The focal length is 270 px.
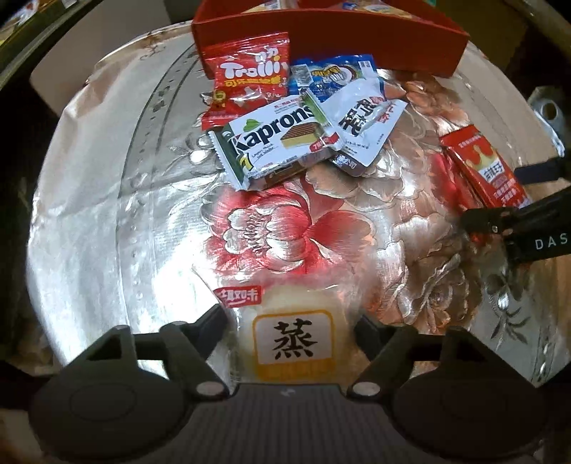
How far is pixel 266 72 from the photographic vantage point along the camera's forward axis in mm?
185

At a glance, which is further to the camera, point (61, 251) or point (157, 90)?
point (157, 90)

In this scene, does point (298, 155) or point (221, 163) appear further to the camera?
point (221, 163)

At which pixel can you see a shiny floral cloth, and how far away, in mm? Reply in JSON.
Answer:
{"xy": [271, 232], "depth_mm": 170}

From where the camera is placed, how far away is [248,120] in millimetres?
174

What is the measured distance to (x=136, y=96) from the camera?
0.726 ft

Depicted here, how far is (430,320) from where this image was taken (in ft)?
0.507

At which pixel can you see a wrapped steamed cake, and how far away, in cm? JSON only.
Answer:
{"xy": [293, 336], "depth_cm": 11.3}

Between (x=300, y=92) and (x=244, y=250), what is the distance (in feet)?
0.461

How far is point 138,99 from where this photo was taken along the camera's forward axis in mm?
219

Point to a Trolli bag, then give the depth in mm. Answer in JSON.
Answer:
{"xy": [249, 74], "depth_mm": 184}

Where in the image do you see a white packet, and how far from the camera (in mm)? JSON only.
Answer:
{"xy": [363, 125], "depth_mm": 179}

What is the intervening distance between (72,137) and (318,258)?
0.939ft

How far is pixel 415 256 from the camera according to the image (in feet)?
0.542

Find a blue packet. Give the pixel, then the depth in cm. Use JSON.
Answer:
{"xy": [335, 76], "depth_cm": 19.3}

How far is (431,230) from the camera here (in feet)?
0.558

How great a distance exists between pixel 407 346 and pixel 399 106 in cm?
17.7

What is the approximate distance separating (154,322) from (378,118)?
0.712 ft

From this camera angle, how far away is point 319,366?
111 millimetres

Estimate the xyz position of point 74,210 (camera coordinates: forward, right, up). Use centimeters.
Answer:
(17.9, -19.0, 3.4)

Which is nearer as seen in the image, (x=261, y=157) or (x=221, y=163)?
(x=261, y=157)

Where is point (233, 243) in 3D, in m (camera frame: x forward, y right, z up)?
(0.168, -0.034, 0.003)
